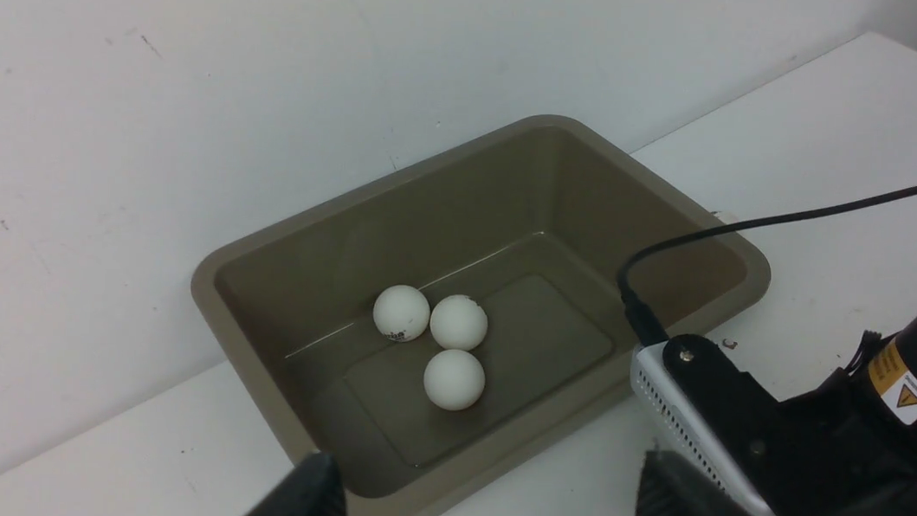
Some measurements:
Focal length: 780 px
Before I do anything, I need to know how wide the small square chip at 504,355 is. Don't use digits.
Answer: Small square chip not found
bin visible? Write 1 for yes and 0 for no.
Answer: 1
